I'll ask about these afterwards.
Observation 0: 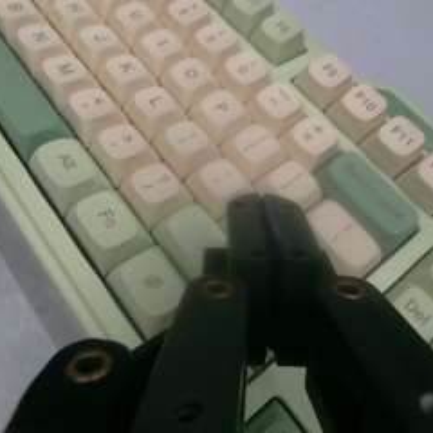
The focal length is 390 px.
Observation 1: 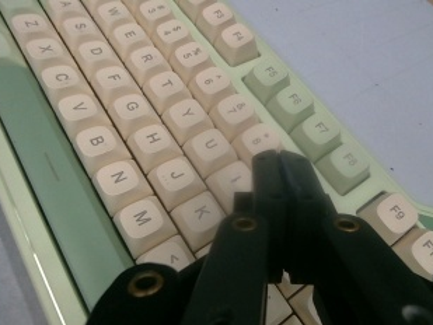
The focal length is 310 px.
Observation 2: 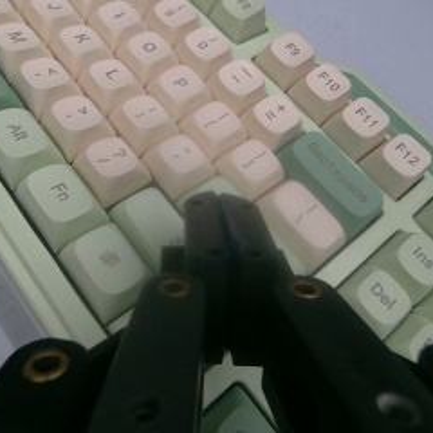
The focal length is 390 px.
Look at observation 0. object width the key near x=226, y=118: 0.7 in
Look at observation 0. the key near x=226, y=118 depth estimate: 5.5 in
